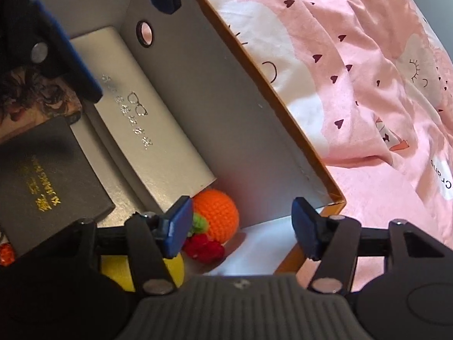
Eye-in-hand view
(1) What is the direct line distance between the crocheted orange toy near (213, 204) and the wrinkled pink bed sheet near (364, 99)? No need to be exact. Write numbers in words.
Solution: Twenty-eight centimetres
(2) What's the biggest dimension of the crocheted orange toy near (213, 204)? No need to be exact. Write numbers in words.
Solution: Four centimetres
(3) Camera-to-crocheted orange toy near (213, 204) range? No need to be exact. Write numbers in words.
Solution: Nineteen centimetres
